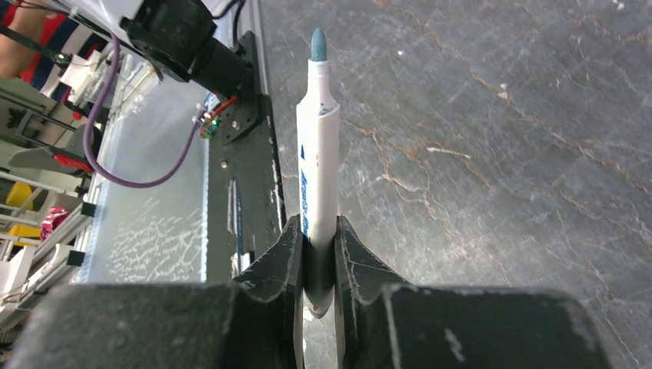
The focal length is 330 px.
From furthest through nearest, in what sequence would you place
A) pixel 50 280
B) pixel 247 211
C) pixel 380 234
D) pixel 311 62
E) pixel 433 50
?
pixel 50 280, pixel 247 211, pixel 433 50, pixel 380 234, pixel 311 62

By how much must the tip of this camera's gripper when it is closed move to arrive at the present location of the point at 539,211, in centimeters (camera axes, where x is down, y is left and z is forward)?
(-0.2, -12.5, 4.0)

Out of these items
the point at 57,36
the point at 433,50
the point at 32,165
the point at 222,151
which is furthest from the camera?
the point at 32,165

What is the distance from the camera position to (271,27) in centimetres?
48.5

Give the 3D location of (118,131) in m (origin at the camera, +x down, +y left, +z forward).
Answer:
(-0.130, 0.498, 0.798)

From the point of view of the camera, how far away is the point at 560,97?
8.05 inches

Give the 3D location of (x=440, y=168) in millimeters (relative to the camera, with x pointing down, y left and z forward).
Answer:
(-12, -83, 238)

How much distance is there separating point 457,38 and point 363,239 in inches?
7.11

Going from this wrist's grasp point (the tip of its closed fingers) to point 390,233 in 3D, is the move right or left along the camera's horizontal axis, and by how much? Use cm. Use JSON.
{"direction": "right", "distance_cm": 5.0}

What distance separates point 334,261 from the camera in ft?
0.398

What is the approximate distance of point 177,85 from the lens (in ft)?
2.118

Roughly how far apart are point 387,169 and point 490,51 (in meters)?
0.115

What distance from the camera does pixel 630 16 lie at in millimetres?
197

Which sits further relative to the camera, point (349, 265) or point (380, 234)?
point (380, 234)

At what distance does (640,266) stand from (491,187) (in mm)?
79

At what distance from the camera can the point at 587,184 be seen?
0.180m

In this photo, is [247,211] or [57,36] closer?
[247,211]

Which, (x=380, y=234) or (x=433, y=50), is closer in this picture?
(x=380, y=234)

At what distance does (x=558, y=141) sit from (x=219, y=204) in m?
0.337

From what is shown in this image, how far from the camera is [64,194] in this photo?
3.470 metres

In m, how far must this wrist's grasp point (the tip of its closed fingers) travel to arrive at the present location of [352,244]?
0.045

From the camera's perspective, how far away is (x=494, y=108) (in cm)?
22.9

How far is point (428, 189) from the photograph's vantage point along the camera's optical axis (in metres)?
0.238

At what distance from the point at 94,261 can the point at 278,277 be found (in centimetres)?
65.9

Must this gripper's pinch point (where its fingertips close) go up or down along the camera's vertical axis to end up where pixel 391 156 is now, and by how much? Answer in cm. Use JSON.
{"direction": "up", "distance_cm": 4.0}

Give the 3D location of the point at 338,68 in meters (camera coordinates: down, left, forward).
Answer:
(-0.125, -0.015, 0.353)

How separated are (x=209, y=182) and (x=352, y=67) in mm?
231
